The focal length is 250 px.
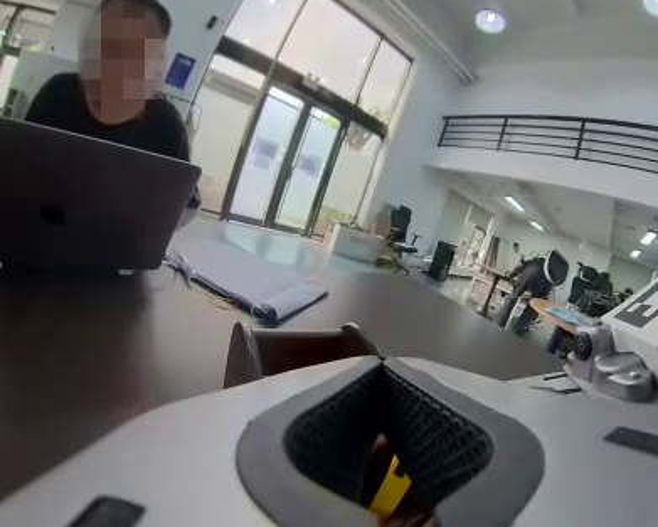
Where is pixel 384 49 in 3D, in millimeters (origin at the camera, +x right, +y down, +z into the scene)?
(897, -4049, 3753)

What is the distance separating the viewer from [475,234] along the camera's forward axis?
19.618 feet

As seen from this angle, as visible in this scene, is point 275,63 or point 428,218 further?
point 428,218

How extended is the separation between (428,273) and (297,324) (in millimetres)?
5937

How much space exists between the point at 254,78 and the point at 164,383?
432.2 centimetres

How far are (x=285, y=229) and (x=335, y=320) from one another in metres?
4.21

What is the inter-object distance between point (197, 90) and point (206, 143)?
78.7cm

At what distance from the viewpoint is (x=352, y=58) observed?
365.7cm

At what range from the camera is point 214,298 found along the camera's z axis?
0.41 meters

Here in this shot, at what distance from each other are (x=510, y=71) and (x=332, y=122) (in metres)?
3.79

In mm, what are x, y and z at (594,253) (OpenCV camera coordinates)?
(6562, -60, 4262)

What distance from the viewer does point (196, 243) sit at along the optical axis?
0.57 meters

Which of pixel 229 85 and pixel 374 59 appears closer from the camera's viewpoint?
pixel 229 85

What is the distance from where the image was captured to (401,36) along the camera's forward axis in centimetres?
356.1

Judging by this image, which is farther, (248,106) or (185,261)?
(248,106)

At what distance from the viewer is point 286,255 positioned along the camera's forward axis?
3349 millimetres

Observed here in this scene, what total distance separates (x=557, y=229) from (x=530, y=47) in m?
4.54

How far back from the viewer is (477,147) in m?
4.09

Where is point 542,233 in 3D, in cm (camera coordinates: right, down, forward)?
(580.5, -71.5, 540.8)

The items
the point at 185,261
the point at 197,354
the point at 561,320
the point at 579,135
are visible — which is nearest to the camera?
the point at 197,354

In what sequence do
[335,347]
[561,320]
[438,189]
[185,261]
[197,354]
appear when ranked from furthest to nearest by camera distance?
[438,189]
[561,320]
[185,261]
[197,354]
[335,347]

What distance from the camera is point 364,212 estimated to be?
4.77 m

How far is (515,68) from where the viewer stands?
3.23 meters
